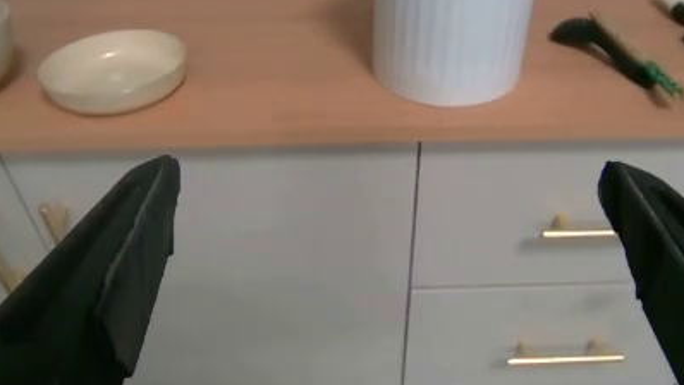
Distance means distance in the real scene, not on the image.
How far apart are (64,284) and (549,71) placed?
518 millimetres

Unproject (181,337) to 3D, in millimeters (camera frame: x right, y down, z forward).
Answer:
(-192, 174, 677)

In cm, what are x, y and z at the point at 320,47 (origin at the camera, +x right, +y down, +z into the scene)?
(-2.1, -15.0, 57.9)

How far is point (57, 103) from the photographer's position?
498 mm

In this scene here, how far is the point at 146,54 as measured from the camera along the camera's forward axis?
0.558 metres

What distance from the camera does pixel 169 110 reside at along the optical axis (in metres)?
0.486

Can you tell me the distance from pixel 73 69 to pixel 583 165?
0.482 meters

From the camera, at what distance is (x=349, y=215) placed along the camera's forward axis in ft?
1.772

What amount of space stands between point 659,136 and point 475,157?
15.5 cm

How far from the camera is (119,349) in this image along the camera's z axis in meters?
0.095

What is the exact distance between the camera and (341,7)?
665mm

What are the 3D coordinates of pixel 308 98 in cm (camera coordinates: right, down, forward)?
(-2.9, -8.3, 49.7)

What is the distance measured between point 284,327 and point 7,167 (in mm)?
334

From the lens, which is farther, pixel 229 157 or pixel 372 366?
pixel 372 366

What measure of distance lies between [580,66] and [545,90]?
0.063 meters

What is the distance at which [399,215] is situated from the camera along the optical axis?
541mm

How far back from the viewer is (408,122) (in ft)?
1.534

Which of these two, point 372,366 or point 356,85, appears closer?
point 356,85

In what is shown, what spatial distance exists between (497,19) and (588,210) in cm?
22.4

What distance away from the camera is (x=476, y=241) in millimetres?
568
